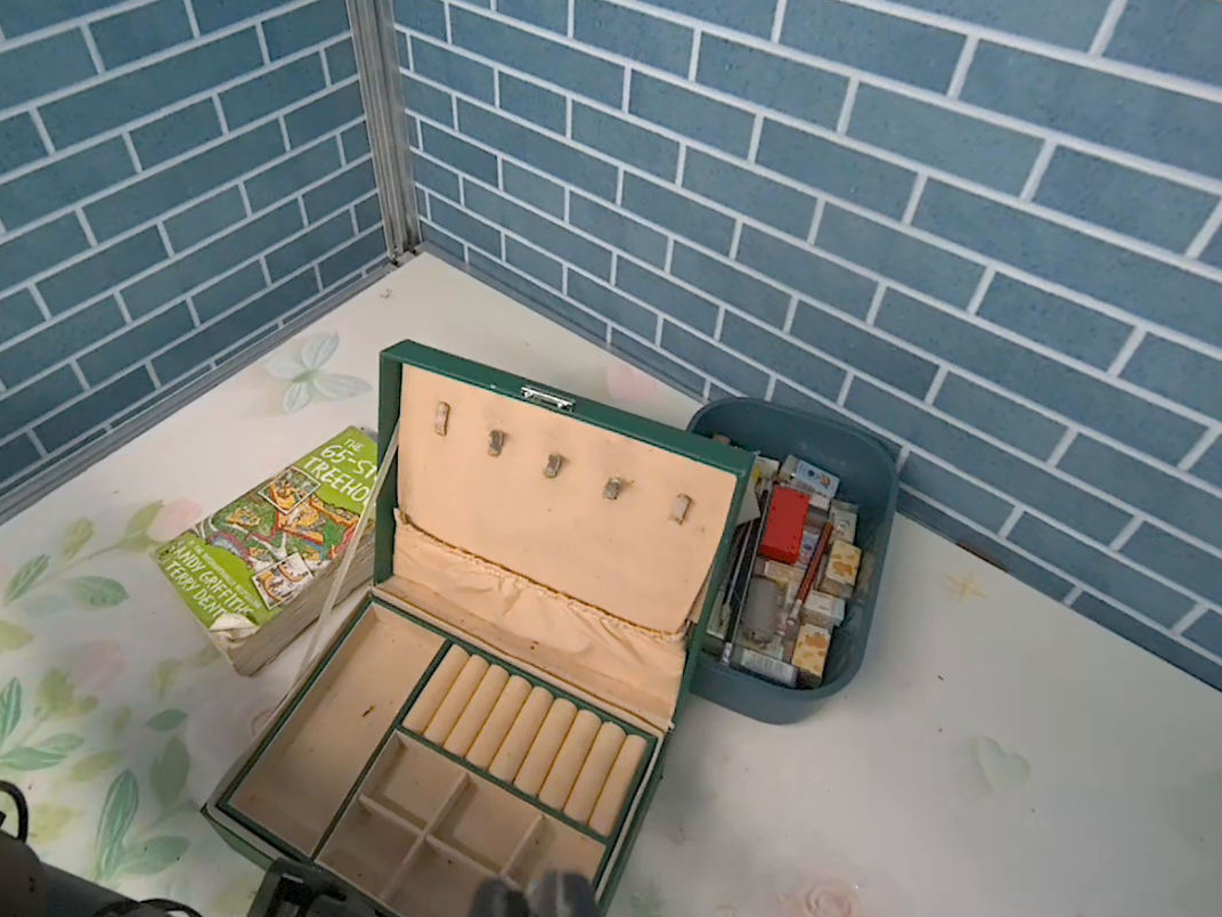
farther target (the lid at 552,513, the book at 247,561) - the book
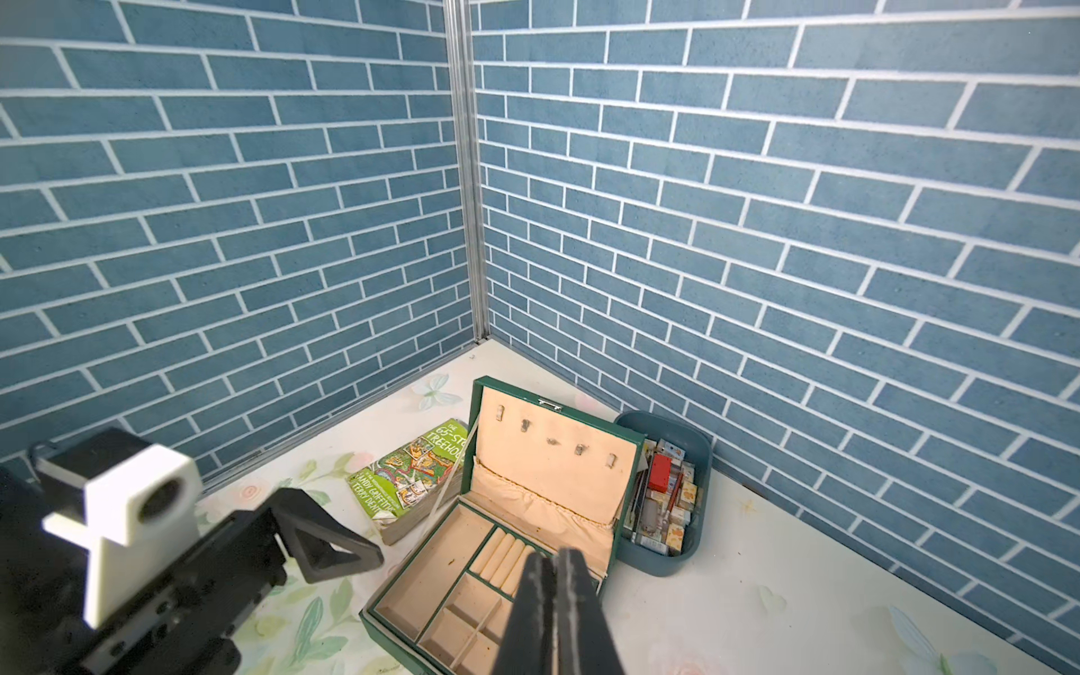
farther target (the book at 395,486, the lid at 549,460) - the book
